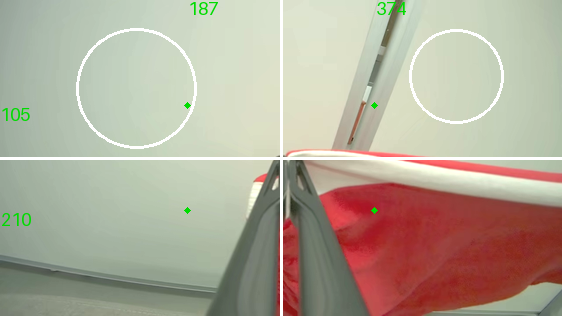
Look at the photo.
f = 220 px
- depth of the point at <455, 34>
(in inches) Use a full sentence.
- The scene depth at the point at <455, 34> is 14.4 inches.
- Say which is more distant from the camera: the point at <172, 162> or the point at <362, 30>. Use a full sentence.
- Between the point at <172, 162> and the point at <362, 30>, the more distant from the lens is the point at <172, 162>.
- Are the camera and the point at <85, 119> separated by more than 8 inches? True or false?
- true
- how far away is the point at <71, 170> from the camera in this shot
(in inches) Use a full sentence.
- The scene depth at the point at <71, 170> is 18.6 inches.
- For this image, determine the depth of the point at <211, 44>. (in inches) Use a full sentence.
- The point at <211, 44> sits 14.9 inches from the camera.
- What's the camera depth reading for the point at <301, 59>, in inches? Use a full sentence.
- From the viewpoint of this photo, the point at <301, 59> is 15.2 inches away.
